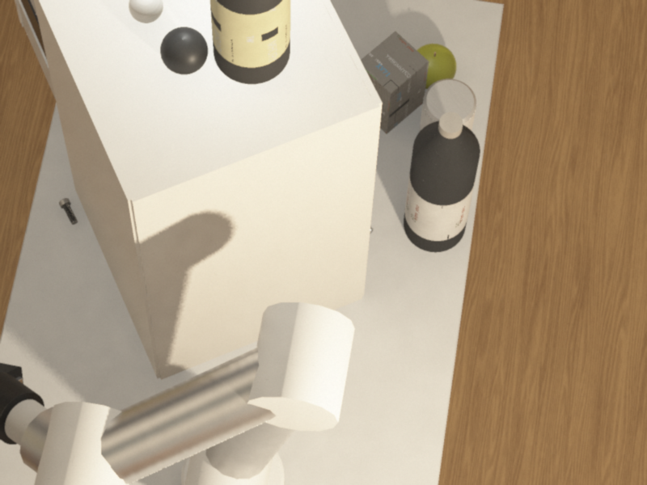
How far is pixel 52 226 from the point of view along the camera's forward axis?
2.85 m

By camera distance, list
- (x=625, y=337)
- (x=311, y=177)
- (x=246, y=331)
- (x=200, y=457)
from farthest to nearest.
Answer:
(x=625, y=337), (x=246, y=331), (x=200, y=457), (x=311, y=177)

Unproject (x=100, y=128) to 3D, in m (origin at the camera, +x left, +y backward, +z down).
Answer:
(0.249, -2.273, -0.127)

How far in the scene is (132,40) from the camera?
2320mm

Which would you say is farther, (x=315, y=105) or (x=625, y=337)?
(x=625, y=337)

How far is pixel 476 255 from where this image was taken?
150.79 inches

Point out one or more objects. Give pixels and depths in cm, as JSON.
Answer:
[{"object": "box", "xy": [396, 78], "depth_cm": 281.2}, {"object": "bottle", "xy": [441, 183], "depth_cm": 264.1}]

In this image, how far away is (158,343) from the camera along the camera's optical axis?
2.64 meters

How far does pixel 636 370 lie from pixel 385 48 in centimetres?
115.1

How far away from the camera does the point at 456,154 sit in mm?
2607

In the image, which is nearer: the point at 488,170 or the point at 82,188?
the point at 82,188

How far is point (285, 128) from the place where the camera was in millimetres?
2278

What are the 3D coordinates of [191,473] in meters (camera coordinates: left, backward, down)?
(0.167, -2.567, 0.292)

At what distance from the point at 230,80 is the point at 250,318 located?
19.29 inches

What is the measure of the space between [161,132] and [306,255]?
1.243 feet

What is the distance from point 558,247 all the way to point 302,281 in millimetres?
1270

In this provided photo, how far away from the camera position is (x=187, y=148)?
2266mm

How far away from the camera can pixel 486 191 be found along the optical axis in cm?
388.4
